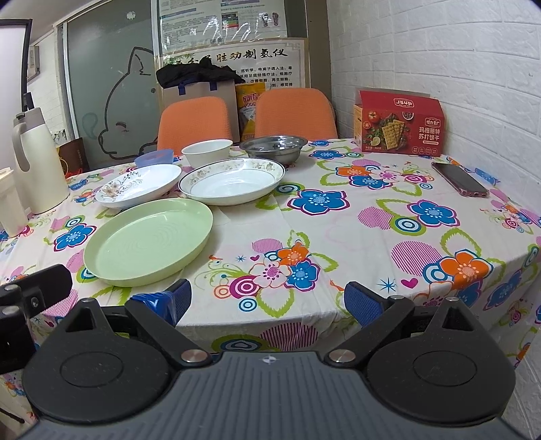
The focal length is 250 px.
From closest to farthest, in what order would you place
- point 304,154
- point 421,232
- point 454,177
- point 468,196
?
point 421,232
point 468,196
point 454,177
point 304,154

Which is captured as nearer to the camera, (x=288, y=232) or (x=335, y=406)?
(x=335, y=406)

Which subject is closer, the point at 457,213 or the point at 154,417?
the point at 154,417

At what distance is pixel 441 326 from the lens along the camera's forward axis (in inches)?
2.45

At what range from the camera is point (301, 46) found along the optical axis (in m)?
1.29

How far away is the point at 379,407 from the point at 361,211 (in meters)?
0.33

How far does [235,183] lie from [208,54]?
1324 mm

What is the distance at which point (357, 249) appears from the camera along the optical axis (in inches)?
10.70

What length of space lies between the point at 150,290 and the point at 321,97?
3.704 feet

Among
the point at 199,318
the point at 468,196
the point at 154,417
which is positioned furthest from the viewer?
the point at 468,196

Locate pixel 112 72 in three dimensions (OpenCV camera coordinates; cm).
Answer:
(-110.6, -103.6, 128.7)

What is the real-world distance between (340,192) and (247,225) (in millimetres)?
168

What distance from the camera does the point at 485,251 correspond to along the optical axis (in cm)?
23.6

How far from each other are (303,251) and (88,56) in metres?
2.05

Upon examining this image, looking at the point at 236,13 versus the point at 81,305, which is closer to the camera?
the point at 81,305

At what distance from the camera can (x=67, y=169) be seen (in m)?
1.37

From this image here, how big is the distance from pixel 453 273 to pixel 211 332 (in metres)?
0.25

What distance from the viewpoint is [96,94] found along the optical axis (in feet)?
4.40

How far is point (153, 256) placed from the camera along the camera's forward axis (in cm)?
28.6

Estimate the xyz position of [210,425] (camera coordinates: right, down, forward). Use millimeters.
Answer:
(-11, 37, 34)

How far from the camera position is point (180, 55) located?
127.9 cm

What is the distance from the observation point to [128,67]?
1290mm

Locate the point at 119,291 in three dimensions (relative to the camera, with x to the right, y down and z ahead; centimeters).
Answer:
(-16.5, 7.7, 23.3)
